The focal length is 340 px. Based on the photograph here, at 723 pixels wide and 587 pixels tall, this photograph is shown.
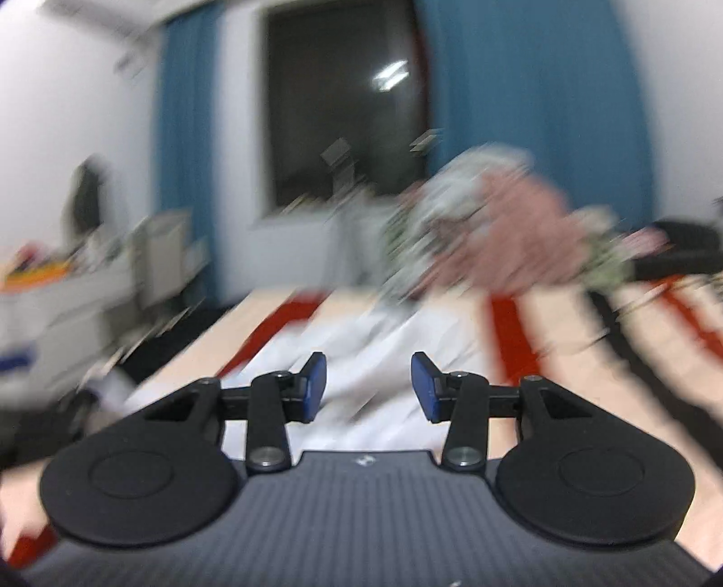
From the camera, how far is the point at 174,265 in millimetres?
1361

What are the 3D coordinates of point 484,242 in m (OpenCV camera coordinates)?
(0.418, -0.139, 1.150)

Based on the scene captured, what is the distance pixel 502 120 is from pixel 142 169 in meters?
2.16

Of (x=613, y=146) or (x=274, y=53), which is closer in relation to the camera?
(x=613, y=146)

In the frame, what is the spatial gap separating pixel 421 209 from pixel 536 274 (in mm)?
528

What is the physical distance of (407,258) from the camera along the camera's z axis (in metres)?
1.36

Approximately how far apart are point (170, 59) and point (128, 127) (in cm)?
60.7

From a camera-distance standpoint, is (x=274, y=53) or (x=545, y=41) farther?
(x=274, y=53)

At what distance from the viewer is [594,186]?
1.52 m

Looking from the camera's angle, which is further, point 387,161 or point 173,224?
point 387,161

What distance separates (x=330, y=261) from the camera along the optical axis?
5.573ft

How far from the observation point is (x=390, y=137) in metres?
1.82

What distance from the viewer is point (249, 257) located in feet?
6.45

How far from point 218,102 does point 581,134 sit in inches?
86.99

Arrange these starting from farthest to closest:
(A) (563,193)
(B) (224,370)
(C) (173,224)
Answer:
(A) (563,193)
(C) (173,224)
(B) (224,370)

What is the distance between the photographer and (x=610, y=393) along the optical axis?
0.34 meters

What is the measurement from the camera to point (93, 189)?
1274 millimetres

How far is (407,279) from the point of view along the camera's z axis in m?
1.35

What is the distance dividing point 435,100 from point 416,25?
0.66 m

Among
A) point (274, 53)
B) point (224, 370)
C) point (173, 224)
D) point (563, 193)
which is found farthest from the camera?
point (274, 53)

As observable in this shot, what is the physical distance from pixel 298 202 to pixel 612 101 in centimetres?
203.8

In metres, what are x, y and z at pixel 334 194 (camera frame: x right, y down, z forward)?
(-0.194, -0.506, 1.928)

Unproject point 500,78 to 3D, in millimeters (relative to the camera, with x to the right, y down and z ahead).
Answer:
(724, -1102, 1486)
